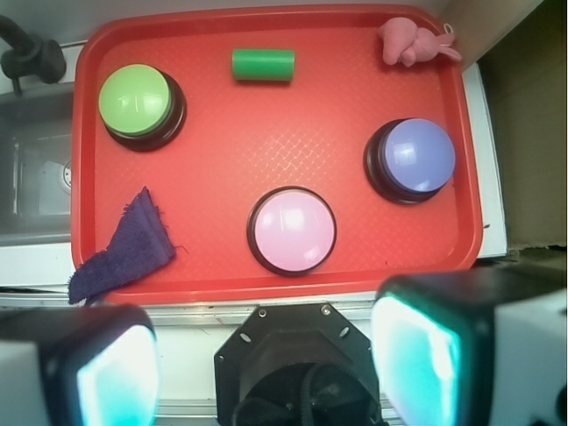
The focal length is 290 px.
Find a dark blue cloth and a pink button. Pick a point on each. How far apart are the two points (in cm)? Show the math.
Dark blue cloth: pixel (125, 248), depth ~ 28.3 cm
Pink button: pixel (293, 229), depth ~ 26.8 cm
Offset in the image plane ~ 16.4 cm
Depth offset = 28.3 - 26.8 = 1.5 cm
Straight-line distance = sqrt(offset in the image plane**2 + depth offset**2) = sqrt(16.4**2 + 1.5**2) = 16.5 cm
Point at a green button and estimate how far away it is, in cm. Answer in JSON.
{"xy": [138, 104], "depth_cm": 27.4}
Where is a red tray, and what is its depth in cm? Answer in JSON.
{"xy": [223, 151], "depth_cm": 30.1}
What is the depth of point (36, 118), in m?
0.30
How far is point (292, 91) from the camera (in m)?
0.31
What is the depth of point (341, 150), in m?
0.30
